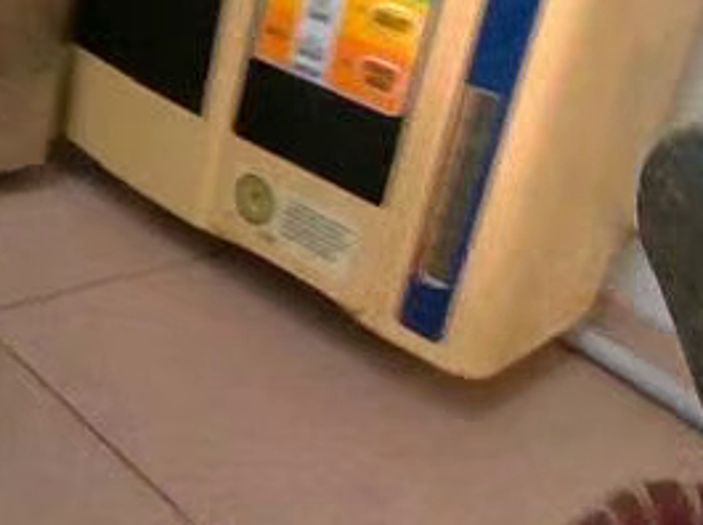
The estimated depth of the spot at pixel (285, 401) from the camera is 0.37 m.
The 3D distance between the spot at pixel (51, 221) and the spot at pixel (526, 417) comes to 0.20 m.
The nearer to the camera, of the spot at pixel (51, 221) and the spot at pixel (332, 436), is the spot at pixel (332, 436).
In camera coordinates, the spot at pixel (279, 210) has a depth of 0.39 m.
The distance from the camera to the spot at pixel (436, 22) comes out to 0.34 m.
